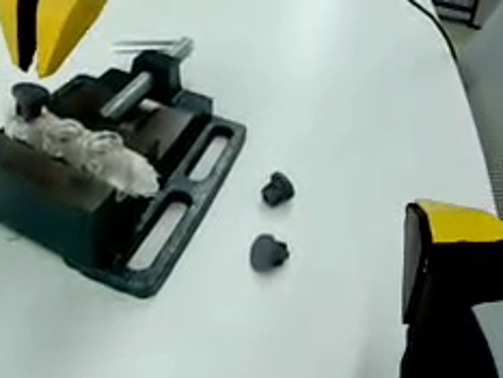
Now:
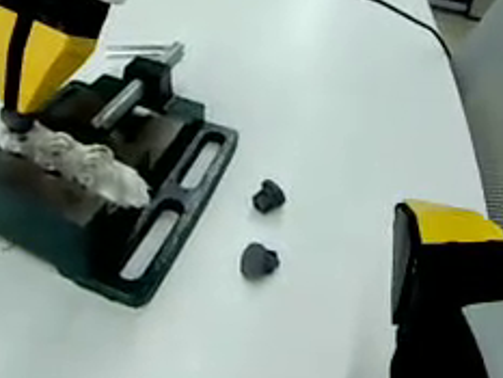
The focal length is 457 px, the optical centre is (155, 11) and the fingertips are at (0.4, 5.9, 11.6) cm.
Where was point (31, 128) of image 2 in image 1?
[39, 114]
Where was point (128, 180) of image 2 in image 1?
[137, 168]
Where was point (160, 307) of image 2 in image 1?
[168, 299]
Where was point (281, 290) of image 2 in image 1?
[290, 283]
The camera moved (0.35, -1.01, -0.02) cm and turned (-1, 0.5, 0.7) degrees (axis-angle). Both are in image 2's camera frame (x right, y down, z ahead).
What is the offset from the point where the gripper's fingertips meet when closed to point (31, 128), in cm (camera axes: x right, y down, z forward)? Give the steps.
In image 1: (39, 114)
Lens distortion: small
With the camera's turn undone = (39, 114) rotated by (1, -0.5, -0.7) degrees = (36, 107)
Shift in y = 107 - 128 = -21 px
Pixels from centre = 107 - 11 = 96 px
Depth = (focal length * move down - pixels from centre * move ahead) / shift = (457 * (-1.01) - 96 * (-0.02)) / (-21) = (-461.57 - (-1.92)) / (-21) = -459.65 / (-21) = 21.9 cm
Right of the camera ≈ -6.3 cm
Down from the camera ≈ 5.9 cm
From the fingertips = (right, down, depth) - fingertips = (-6.3, 5.9, 21.9) - (0.4, 5.9, 11.6) = (-6.7, 0.0, 10.3) cm
Would closing now pinch that exact spot? no
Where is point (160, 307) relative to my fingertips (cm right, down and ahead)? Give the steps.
In image 1: (168, 299)
Lens distortion: too large to triangulate
Depth ≈ 18.0 cm
Right of the camera ≈ 0.2 cm
Down from the camera ≈ 13.8 cm
From the fingertips = (right, down, depth) - fingertips = (0.2, 13.8, 18.0) - (0.4, 5.9, 11.6) = (-0.2, 7.9, 6.4) cm
Would closing now pinch that exact spot? no
